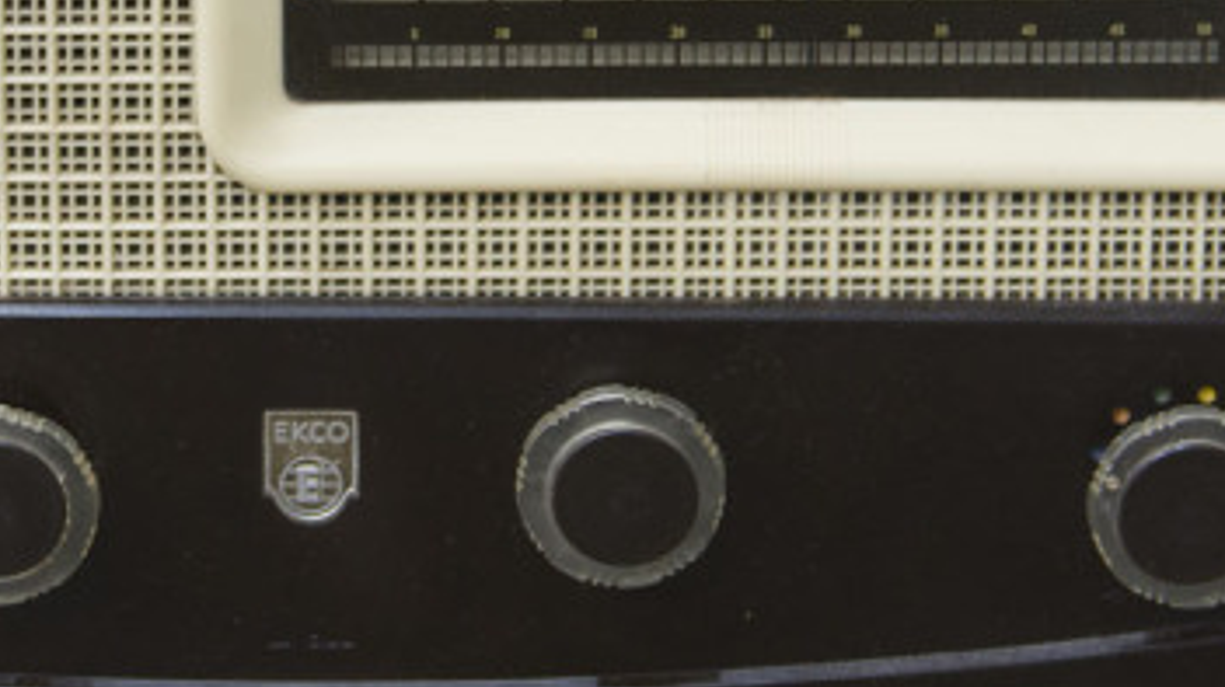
From the viewpoint of this photo, the lower control panel at [312, 482] is 99.4 cm away.
The distance from the bakelite case at [179, 395] to the radio dial at [619, 486] is 8.2 cm.
The distance between the lens and the bakelite case at [179, 395] is 99.0 cm.
Going straight from the spot at pixel [867, 350] to the lower control panel at [312, 482] covers 10.5 cm.
The distance from the camera to the radio dial at [619, 486] is 98.3 cm.
